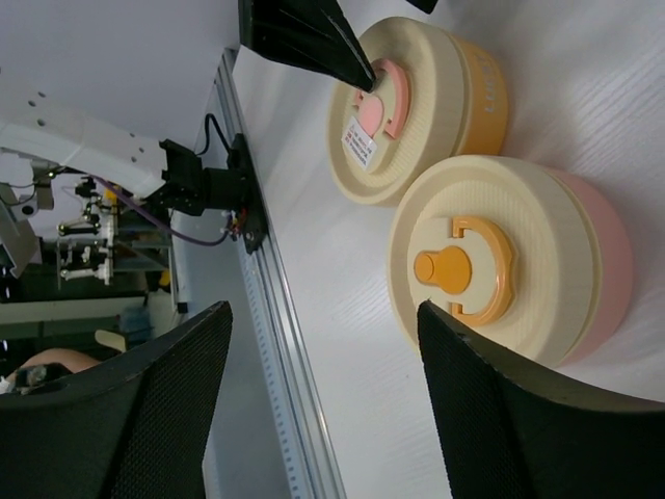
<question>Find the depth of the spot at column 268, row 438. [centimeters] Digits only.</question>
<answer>57.1</answer>
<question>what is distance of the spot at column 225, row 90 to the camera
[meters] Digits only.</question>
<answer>0.743</answer>
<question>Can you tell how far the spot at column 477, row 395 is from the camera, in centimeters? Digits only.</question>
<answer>9.1</answer>
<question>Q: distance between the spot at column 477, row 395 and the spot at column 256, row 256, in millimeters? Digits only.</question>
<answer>539</answer>
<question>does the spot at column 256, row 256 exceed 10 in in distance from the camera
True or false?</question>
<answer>True</answer>
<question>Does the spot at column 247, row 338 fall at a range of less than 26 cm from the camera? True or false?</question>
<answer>False</answer>
